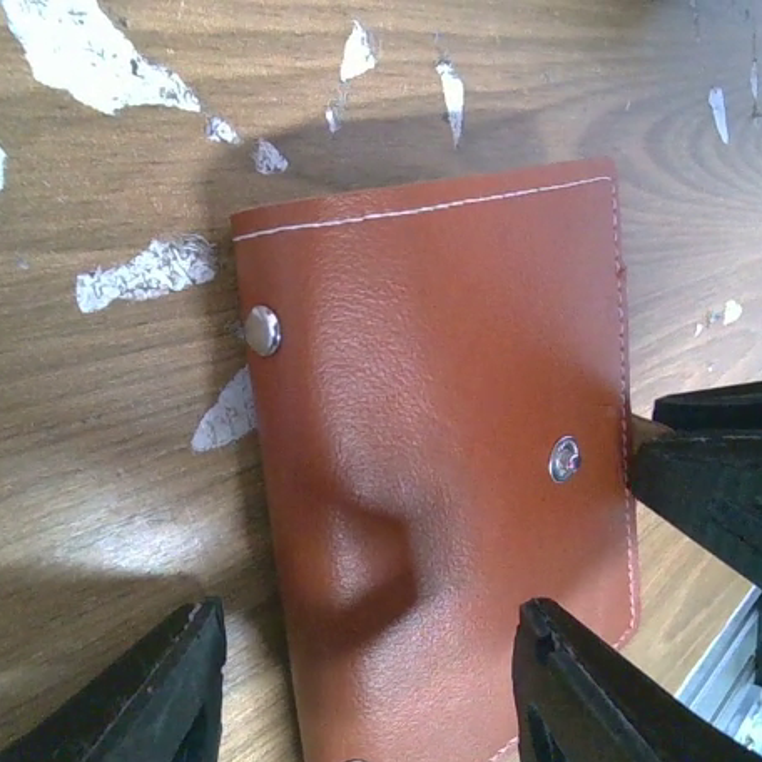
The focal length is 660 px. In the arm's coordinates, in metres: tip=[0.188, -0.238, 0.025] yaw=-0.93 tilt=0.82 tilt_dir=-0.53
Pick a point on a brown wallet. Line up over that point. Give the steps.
Brown wallet: at (440, 383)
Spot straight below the gripper: (347, 633)
Error right in the image ≈ 0.017 m
Error up in the image ≈ 0.036 m
Image right, in the arm's axes = (cos(yaw), sin(yaw)) = (cos(-0.93), sin(-0.93)) = (0.598, -0.802)
Image up, in the arm's axes = (-sin(yaw), cos(yaw)) = (0.802, 0.598)
Move = error right · image right + error up · image up = 0.017 · (0.598, -0.802) + 0.036 · (0.802, 0.598) = (0.039, 0.008) m
Target = tip + move = (0.188, -0.238) + (0.039, 0.008) = (0.227, -0.230) m
Distance to move = √(0.039² + 0.008²) = 0.040 m
Lined up to begin with (within 0.02 m)? 0.040 ≥ 0.02, so no
